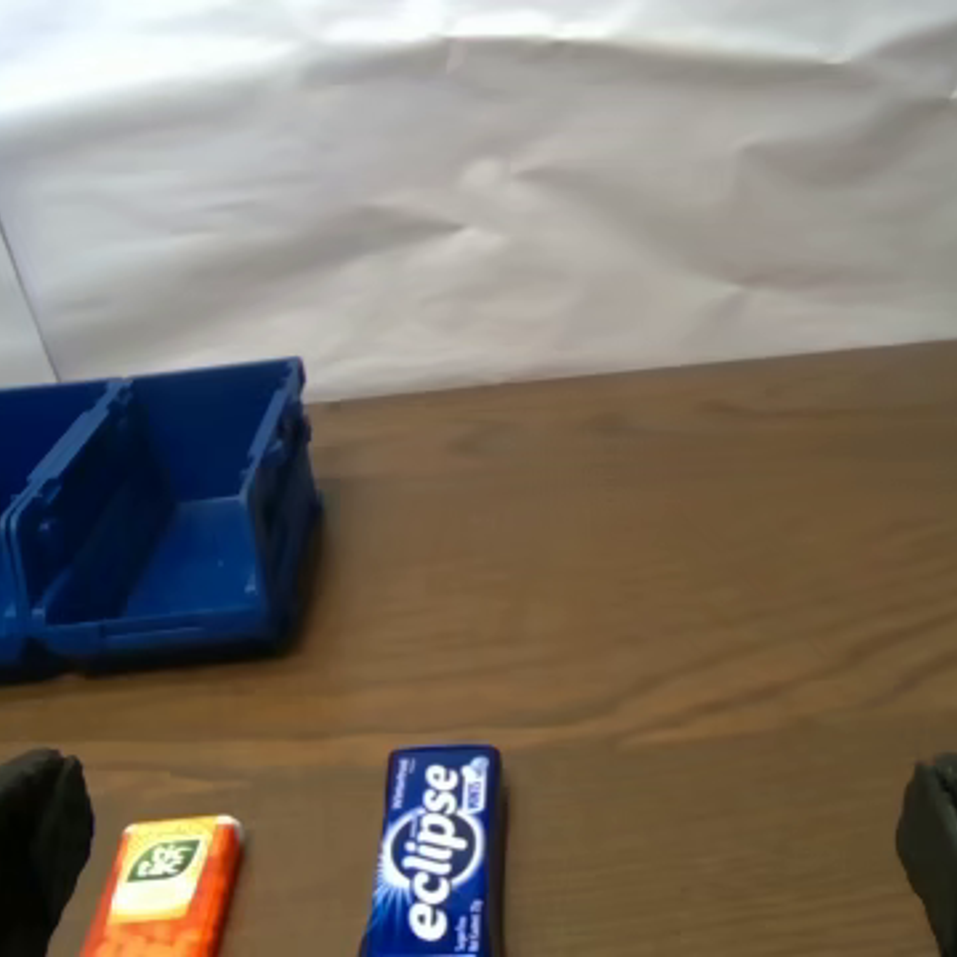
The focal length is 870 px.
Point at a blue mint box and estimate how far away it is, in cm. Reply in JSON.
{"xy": [442, 833], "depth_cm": 26.7}
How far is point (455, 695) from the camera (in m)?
0.357
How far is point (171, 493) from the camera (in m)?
0.498
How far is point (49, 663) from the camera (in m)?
0.368
